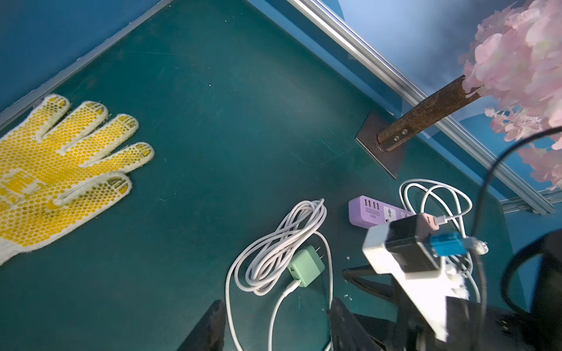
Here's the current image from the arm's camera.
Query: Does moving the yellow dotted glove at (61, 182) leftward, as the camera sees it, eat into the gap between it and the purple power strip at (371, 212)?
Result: no
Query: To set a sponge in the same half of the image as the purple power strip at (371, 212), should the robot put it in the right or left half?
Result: right
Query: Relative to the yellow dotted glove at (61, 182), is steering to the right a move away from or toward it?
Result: away from
